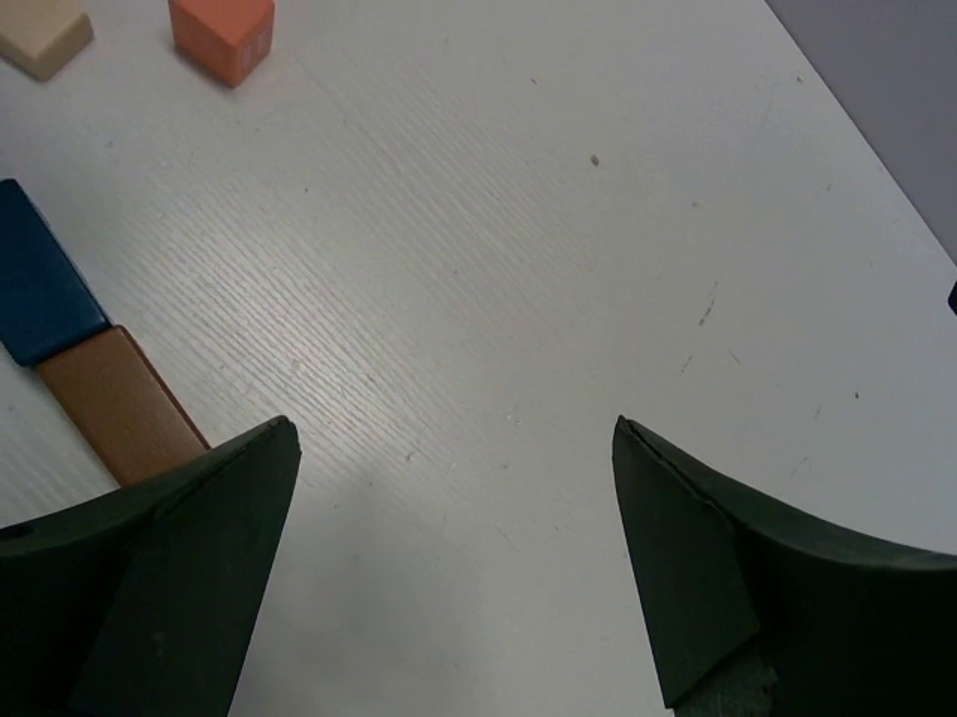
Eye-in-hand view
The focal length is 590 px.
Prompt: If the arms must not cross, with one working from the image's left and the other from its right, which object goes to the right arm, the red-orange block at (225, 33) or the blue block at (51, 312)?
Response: the red-orange block

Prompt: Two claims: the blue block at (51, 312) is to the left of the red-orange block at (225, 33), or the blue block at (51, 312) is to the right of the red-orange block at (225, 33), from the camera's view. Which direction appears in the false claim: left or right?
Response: right

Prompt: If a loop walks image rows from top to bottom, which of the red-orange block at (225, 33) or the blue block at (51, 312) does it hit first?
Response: the red-orange block

